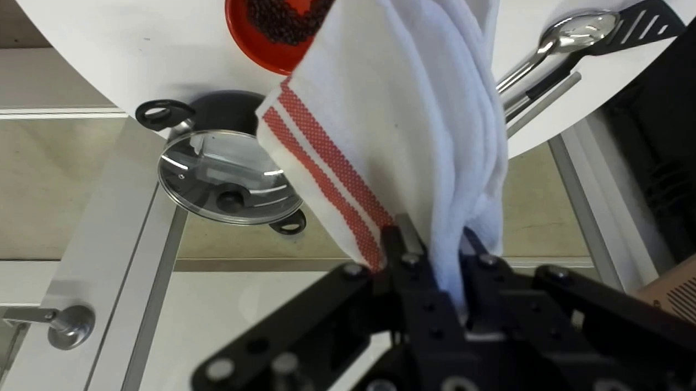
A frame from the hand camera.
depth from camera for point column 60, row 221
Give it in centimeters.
I'd say 210.5 centimeters.
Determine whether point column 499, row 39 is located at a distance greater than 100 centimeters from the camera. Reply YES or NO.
NO.
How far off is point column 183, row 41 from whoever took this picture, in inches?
I'd say 22.9 inches.
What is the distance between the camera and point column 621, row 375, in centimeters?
That's 7.5 centimeters.
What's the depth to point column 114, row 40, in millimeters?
579 millimeters.
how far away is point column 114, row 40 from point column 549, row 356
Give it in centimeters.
Around 67.2 centimeters.
